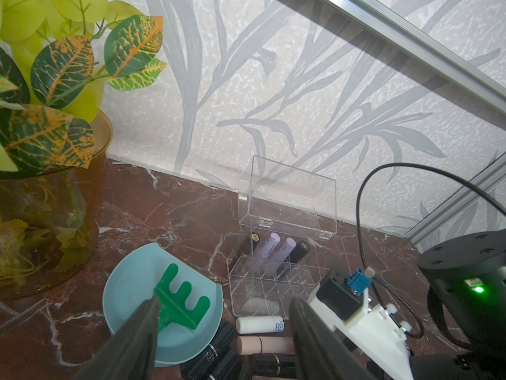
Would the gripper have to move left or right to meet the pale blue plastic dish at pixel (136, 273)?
Left
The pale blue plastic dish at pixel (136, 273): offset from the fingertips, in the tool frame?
Left 11.8 centimetres, then down 14.0 centimetres, then forward 14.9 centimetres
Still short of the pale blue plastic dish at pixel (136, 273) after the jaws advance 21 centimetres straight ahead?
No
